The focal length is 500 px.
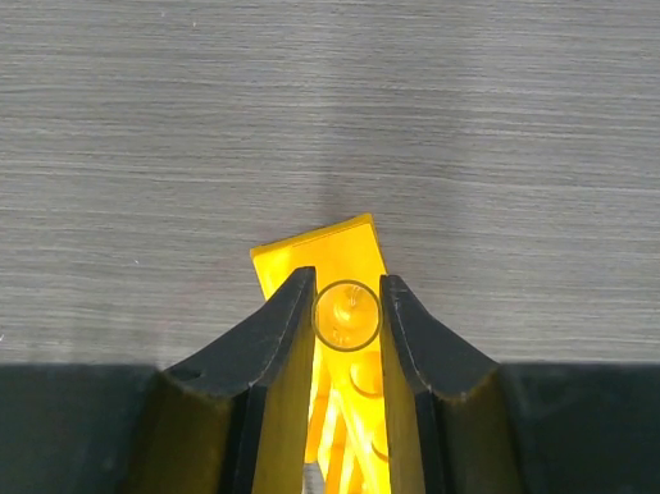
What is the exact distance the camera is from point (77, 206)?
0.324m

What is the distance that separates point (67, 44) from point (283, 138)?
150 millimetres

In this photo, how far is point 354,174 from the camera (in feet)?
1.024

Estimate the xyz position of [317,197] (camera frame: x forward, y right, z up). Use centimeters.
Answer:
(31.4, -0.8, 3.1)

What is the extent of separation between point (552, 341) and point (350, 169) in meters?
0.167

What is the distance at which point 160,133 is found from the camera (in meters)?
0.318

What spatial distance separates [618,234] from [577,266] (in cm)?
3.3

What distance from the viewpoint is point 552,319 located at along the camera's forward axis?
310 millimetres

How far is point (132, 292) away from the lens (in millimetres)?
325

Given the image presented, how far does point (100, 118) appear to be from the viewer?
0.320m

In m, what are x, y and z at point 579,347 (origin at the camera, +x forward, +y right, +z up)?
(0.310, 0.158, -0.063)

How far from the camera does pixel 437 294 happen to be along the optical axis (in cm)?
31.3

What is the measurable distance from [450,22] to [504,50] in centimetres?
3.8

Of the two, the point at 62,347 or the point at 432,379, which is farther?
the point at 62,347

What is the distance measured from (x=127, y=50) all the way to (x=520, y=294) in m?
0.291

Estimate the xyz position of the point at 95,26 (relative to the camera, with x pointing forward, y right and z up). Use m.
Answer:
(0.317, -0.148, 0.140)

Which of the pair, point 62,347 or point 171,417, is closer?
point 171,417

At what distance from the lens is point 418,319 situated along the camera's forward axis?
0.106 metres

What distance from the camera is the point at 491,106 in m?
0.304

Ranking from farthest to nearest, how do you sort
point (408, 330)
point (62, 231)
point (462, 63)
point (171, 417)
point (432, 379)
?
point (62, 231) > point (462, 63) > point (408, 330) > point (432, 379) > point (171, 417)

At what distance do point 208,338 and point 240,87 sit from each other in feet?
0.523

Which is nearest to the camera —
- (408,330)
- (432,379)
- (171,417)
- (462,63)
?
(171,417)
